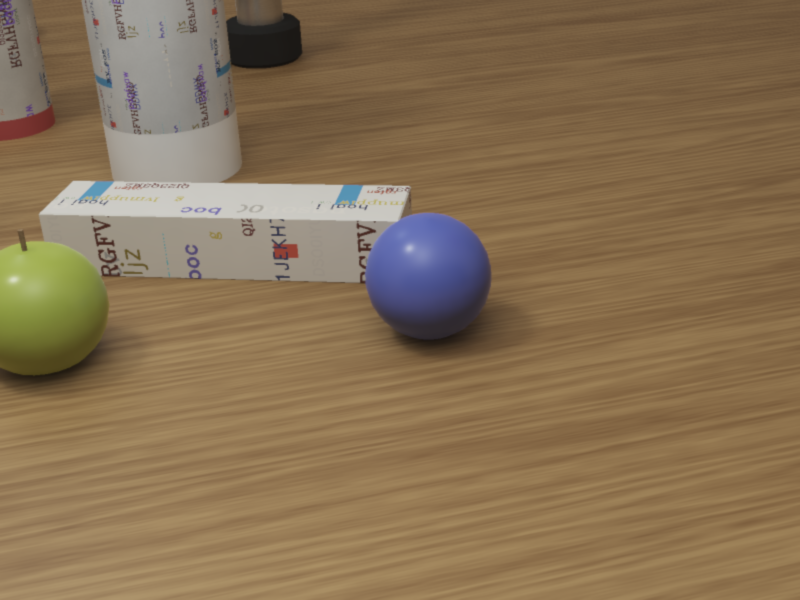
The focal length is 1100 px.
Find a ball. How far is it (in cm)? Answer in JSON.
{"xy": [428, 276], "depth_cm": 49.7}
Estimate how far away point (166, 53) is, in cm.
67.3
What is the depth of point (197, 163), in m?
0.711
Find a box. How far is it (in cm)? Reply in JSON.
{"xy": [225, 228], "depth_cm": 58.4}
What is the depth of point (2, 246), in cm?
65.0
